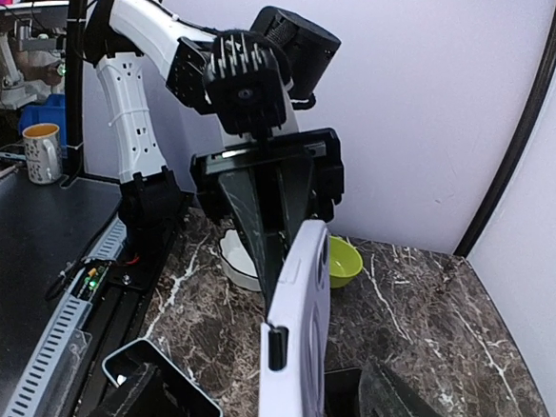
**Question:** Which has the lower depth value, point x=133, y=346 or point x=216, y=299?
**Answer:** point x=133, y=346

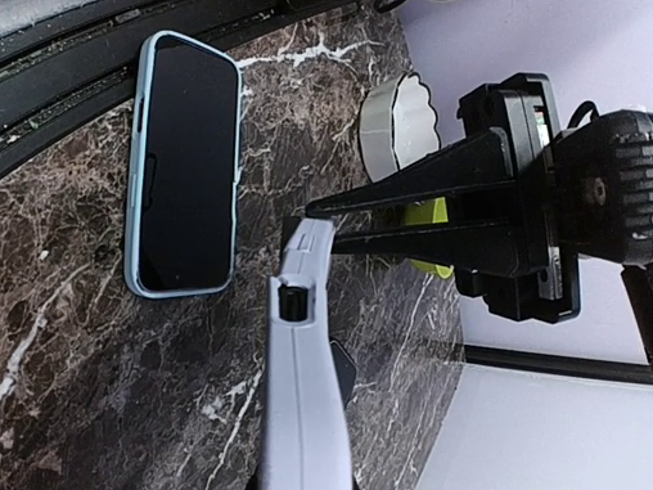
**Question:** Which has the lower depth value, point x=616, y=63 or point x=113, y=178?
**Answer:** point x=113, y=178

